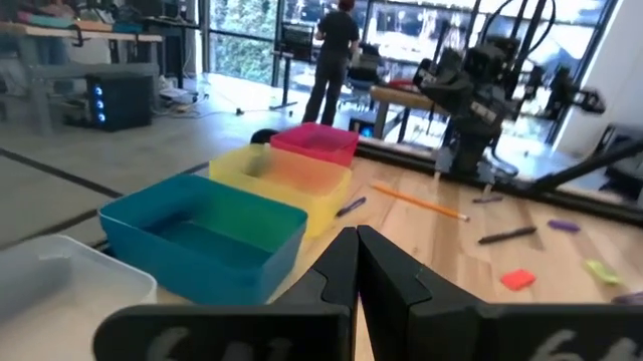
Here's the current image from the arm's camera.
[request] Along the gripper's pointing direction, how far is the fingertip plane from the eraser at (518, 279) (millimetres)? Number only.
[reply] 254
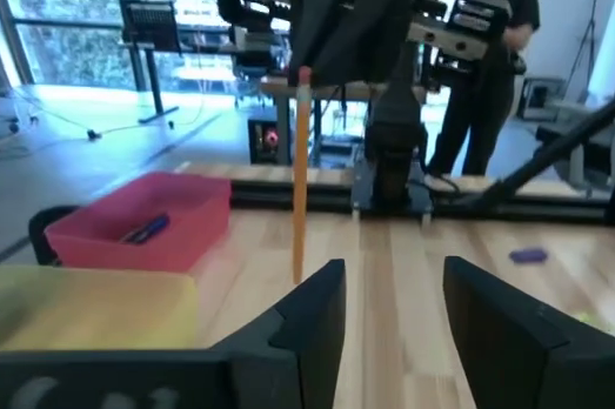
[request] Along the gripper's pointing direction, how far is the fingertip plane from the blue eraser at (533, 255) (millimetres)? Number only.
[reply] 352
